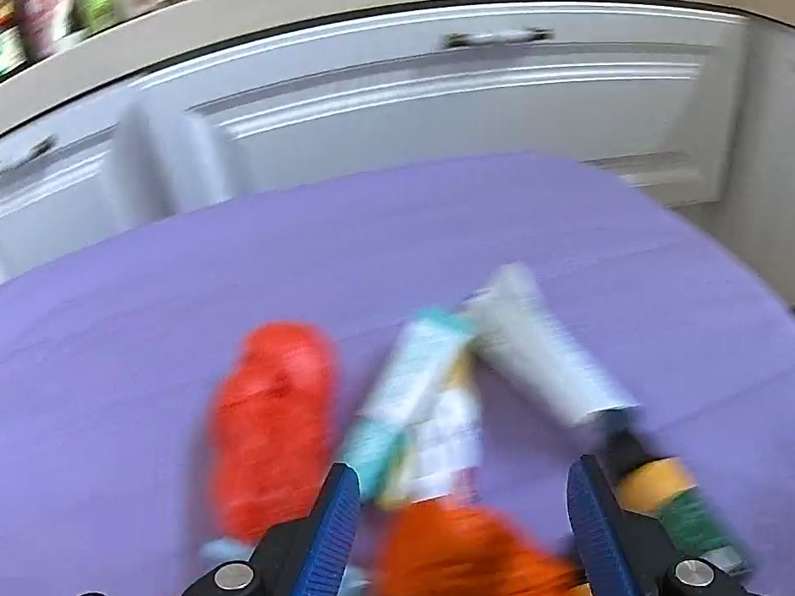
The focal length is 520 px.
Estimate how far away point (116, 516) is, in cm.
17.7
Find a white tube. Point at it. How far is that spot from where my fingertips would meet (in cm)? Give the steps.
Where the fingertips would meet: at (461, 481), depth ≈ 13.1 cm
White tube: at (523, 341), depth ≈ 20.6 cm
Forward = object depth - fingertip depth = 20.6 - 13.1 = 7.5 cm
Right of the fingertips ≈ 2.5 cm
Down from the fingertips ≈ -3.7 cm
Distance = √(forward² + right² + down²) = √(7.5² + 2.5² + (-3.7)²) = 8.7 cm
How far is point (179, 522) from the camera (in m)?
0.18
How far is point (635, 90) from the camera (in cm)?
58.5
